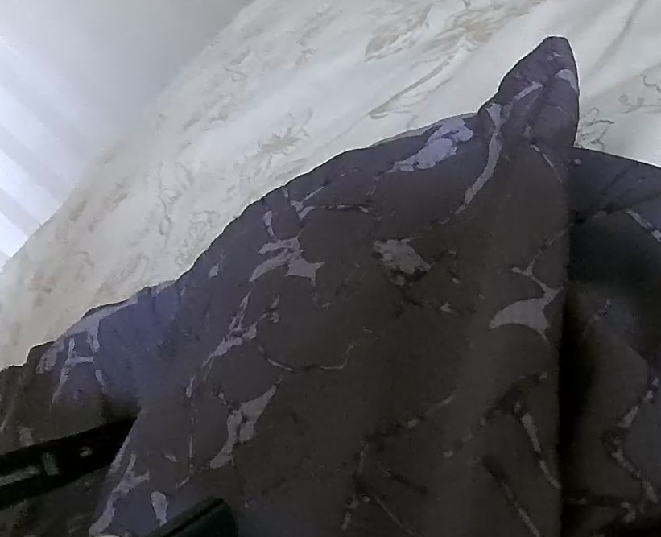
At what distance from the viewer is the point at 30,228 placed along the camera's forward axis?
5.042 feet

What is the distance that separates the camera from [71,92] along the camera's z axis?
1518 mm

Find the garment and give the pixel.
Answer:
(395,354)

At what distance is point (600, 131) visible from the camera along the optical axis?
0.21 m

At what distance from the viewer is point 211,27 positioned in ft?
5.40

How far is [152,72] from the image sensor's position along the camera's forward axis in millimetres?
1608

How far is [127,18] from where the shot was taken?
5.067 ft

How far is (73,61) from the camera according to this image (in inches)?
59.24

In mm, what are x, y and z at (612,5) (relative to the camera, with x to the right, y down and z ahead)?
(137, -145, 269)

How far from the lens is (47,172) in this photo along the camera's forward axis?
1530mm
